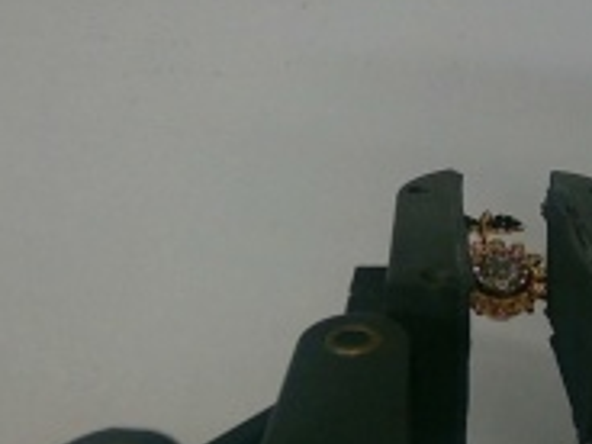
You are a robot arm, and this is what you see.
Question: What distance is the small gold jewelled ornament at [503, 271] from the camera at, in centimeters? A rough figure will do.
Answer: ~10cm

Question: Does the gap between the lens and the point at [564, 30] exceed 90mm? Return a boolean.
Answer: true

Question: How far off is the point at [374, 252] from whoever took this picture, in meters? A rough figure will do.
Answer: ~0.16m

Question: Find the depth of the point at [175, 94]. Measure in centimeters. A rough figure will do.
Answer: ~20cm

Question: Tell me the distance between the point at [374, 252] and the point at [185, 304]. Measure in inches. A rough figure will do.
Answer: ~2in

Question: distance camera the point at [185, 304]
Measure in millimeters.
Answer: ~176mm

